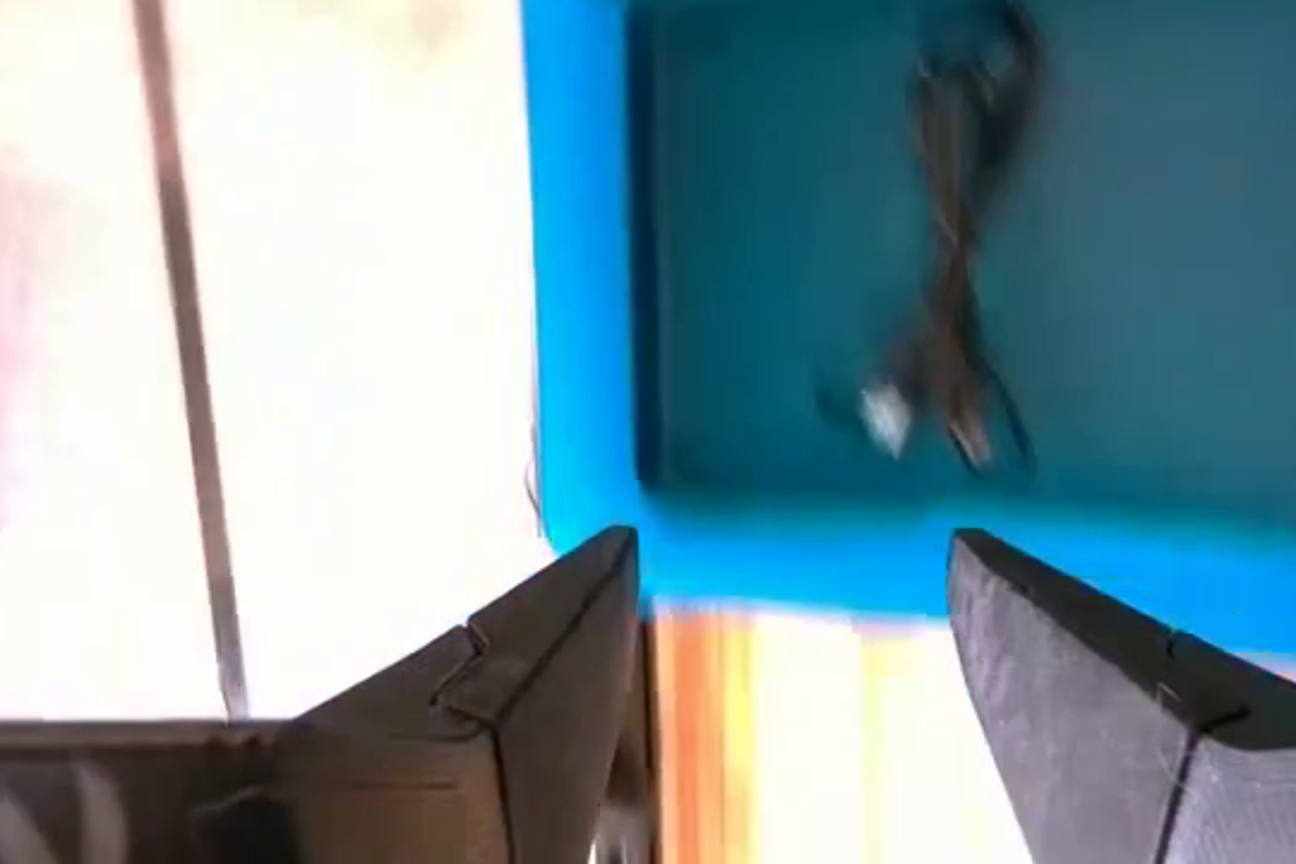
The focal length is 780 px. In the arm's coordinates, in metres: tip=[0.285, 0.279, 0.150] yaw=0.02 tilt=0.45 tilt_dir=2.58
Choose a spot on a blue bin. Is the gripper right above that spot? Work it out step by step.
Blue bin: at (1244, 253)
Spot straight below the gripper: (946, 456)
Error right in the image: about 0.076 m
Error up in the image: about 0.057 m
Image right, in the arm's axes = (cos(yaw), sin(yaw)) = (cos(0.02), sin(0.02)) = (1.000, 0.020)
Image up, in the arm's axes = (-sin(yaw), cos(yaw)) = (-0.020, 1.000)
Move = error right * image right + error up * image up = 0.076 * (1.000, 0.020) + 0.057 * (-0.020, 1.000) = (0.075, 0.059) m
Target = tip + move = (0.285, 0.279) + (0.075, 0.059) = (0.360, 0.338) m
Length of the move = sqrt(0.075^2 + 0.059^2) = 0.095 m
Lined up (within 0.02 m)? 0.095 >= 0.02, so no
